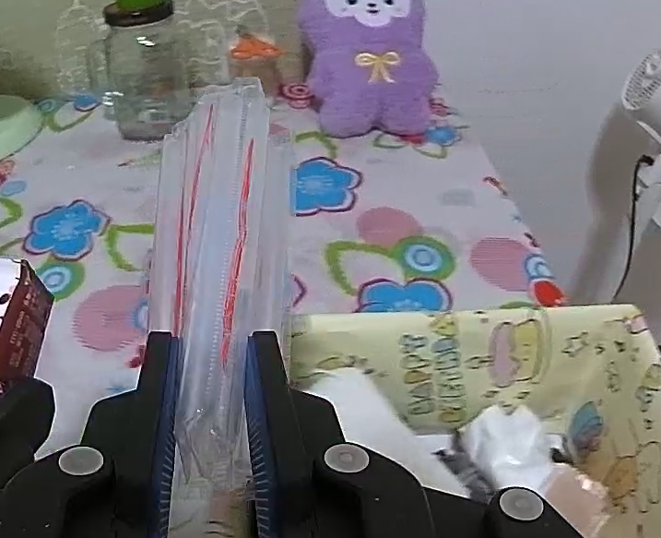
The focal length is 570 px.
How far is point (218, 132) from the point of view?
0.460 ft

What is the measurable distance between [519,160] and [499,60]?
0.528ft

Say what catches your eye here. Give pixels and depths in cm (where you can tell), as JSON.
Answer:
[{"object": "glass jar", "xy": [143, 82]}, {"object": "purple bunny toy", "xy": [364, 55], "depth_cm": 53.7}, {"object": "clear plastic bag", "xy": [222, 238]}, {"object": "yellow cloth basket", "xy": [564, 358], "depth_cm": 26.4}]

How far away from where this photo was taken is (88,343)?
35.0 centimetres

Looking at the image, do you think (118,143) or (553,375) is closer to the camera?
(553,375)

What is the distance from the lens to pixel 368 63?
53.7 centimetres

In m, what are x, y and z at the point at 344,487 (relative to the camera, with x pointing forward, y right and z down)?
(0.078, 0.003, 0.031)

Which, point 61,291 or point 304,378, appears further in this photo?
point 61,291

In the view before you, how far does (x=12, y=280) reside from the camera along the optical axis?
123mm

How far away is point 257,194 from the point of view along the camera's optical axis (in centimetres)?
13.6

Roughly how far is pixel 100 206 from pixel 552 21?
60.2 cm

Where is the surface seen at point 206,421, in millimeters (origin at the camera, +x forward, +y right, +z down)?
(127, -28, 36)

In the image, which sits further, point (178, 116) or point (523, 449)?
point (178, 116)

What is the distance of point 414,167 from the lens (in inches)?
20.92

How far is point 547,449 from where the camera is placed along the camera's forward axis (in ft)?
0.827

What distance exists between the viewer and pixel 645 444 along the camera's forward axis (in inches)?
8.71

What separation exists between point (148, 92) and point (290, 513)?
20.56 inches

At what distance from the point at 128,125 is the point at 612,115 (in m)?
0.681
